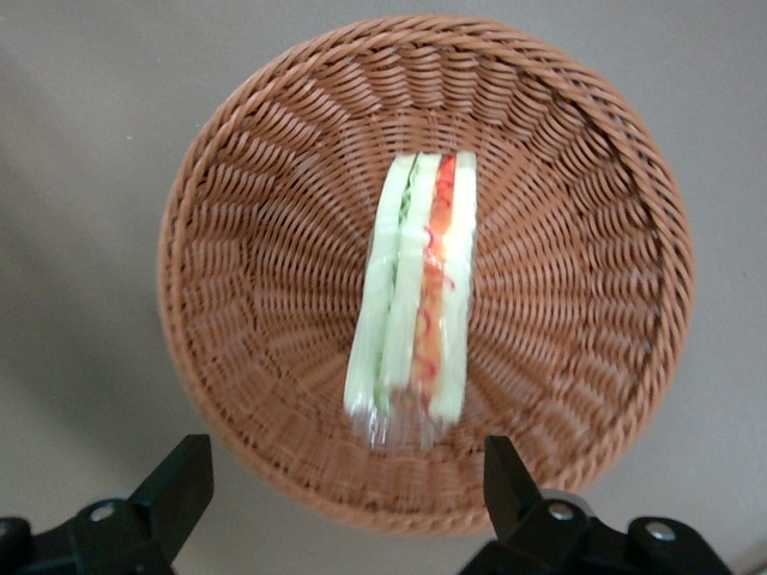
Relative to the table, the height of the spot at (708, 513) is 0 centimeters.
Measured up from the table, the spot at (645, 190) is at 6 centimeters.
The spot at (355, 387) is 11 centimeters above the table.
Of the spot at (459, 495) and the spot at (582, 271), the spot at (582, 271) is lower.
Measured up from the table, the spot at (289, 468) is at 5 centimeters.
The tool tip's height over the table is 16 centimeters.
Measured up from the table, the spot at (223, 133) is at 5 centimeters.
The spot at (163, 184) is 0 centimeters above the table.
